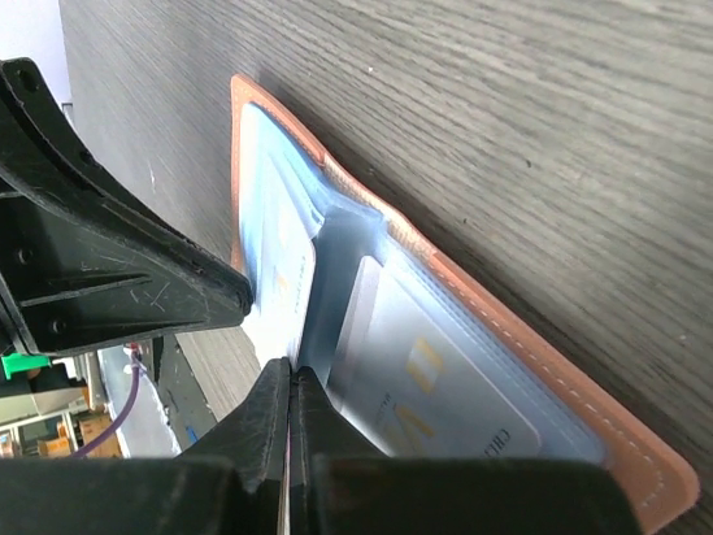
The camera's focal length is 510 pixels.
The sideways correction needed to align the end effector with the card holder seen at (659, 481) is 5.8 cm right.
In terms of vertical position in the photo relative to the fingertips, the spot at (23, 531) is further down.
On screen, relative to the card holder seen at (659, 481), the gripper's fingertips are higher.
